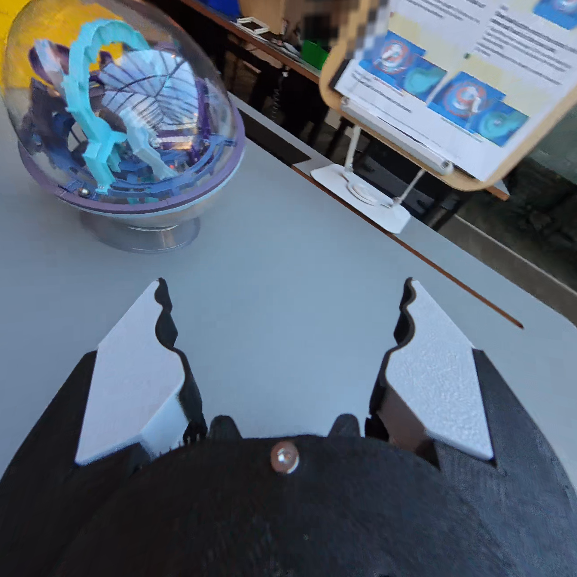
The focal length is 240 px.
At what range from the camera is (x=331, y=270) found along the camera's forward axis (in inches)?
13.21

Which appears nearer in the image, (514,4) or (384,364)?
(384,364)

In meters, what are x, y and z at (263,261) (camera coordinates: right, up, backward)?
(-0.031, 0.033, -0.298)

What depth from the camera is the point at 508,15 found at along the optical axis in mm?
317

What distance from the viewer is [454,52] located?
0.347 metres

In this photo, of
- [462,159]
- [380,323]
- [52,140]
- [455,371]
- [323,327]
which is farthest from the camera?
[462,159]

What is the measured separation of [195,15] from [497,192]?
91.06 inches

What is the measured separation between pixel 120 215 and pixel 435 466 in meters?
0.219

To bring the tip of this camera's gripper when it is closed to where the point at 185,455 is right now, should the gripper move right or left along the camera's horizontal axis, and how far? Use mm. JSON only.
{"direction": "left", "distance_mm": 20}

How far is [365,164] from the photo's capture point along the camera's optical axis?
1.233 metres

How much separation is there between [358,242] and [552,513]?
1.284 feet

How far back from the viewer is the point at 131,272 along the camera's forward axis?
22.4 centimetres

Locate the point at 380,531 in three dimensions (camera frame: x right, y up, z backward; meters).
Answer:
(0.015, -0.041, -0.041)

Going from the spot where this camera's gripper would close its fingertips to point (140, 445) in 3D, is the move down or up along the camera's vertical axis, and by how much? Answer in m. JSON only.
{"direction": "down", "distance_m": 0.050}

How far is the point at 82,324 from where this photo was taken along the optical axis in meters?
0.182

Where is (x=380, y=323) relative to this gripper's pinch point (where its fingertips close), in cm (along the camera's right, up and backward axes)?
(11.7, -5.7, -15.1)

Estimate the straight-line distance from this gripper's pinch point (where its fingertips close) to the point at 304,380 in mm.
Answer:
118

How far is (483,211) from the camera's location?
4.045 meters

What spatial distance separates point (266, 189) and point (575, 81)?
0.428 m

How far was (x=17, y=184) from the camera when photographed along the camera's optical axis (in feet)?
0.777

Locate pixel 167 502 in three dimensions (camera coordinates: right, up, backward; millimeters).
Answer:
(-22, -39, -44)

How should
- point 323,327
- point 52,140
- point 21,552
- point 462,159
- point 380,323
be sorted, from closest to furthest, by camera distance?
1. point 21,552
2. point 52,140
3. point 323,327
4. point 380,323
5. point 462,159

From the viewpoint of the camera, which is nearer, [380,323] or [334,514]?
[334,514]

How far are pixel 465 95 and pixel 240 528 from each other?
521 mm

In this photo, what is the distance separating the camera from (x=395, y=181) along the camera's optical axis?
4.017ft

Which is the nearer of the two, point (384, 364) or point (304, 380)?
point (384, 364)

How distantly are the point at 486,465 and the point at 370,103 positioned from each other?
0.489 metres
